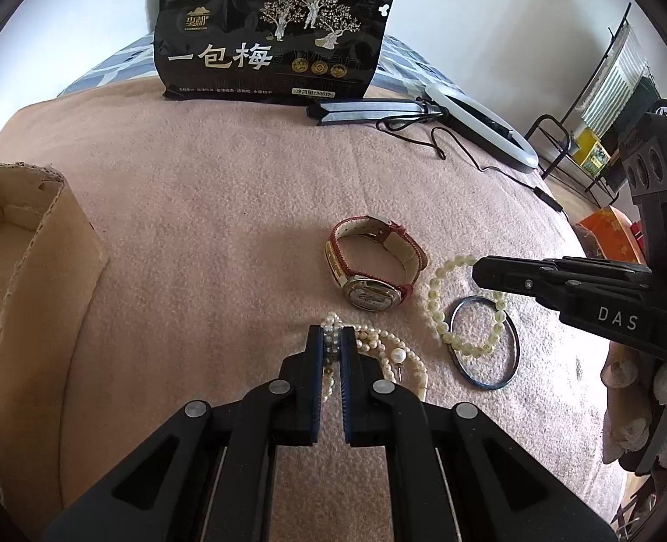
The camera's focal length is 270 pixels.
Out of point (207, 302) and point (139, 137), which is closer in?

Looks like point (207, 302).

Out of point (329, 157) and point (457, 330), which is closer in?

Looks like point (457, 330).

Out of point (299, 428) and point (231, 196), which is closer in?

Looks like point (299, 428).

How long would a straight line from point (139, 137) to point (299, 428) be?

My estimate is 26.3 cm.

Work out how far point (184, 169) is from the camera's viewpoint.

I'd estimate 17.3 cm.

Quick check: how far is point (231, 196) from point (457, 330)?

17.6 cm or so.

Estimate the true distance between point (207, 302) and point (329, 157).

Around 15.8 cm.

